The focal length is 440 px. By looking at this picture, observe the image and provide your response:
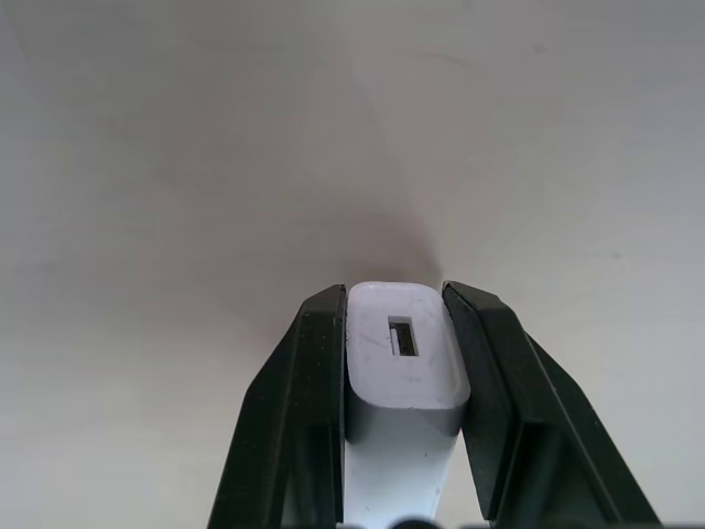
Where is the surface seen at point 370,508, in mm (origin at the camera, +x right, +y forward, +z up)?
(4, 92, -52)

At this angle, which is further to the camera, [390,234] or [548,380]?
[390,234]

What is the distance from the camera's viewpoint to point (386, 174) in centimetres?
9.2

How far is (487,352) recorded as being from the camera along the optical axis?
0.072 metres

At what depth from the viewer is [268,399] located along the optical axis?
0.066m

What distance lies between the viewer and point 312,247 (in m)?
0.100

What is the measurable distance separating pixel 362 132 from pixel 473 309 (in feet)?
0.135

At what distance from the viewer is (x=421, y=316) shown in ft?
0.302

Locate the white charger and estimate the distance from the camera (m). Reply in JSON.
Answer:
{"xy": [405, 364], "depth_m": 0.080}

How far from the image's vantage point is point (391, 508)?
9.2 centimetres

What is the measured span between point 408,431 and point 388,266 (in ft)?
0.129

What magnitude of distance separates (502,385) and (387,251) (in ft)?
0.145

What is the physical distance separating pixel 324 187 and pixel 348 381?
4.1 cm

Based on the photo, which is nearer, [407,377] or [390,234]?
[407,377]

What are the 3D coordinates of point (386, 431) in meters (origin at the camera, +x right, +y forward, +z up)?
(0.006, 0.077, -0.029)

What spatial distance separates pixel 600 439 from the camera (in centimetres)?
6.3

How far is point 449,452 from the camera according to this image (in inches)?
3.24

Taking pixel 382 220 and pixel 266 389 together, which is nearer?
pixel 266 389
